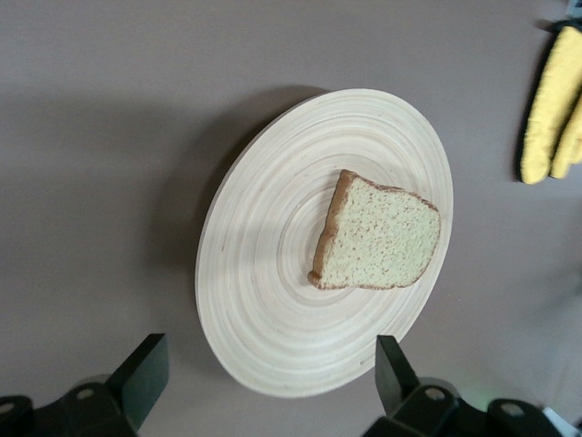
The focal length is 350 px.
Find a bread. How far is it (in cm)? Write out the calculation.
Position in the image: (378, 238)
Opposite edges: (363, 287), (395, 187)
Size in pixels = √((395 − 363)² + (287 − 187)²) = 105 px
True size ≈ 11.0 cm
Distance = focal length × true size ÷ size in pixels = 350 × 11.0 ÷ 105 = 36.7 cm
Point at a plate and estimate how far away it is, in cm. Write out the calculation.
Position in the image: (289, 339)
Opposite edges: (259, 391), (387, 93)
Size in pixels = √((387 − 259)² + (391 − 93)²) = 324 px
True size ≈ 29.6 cm
Distance = focal length × true size ÷ size in pixels = 350 × 29.6 ÷ 324 = 32.0 cm
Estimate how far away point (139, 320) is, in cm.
28.7
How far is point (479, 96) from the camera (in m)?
0.458
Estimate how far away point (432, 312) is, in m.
0.538
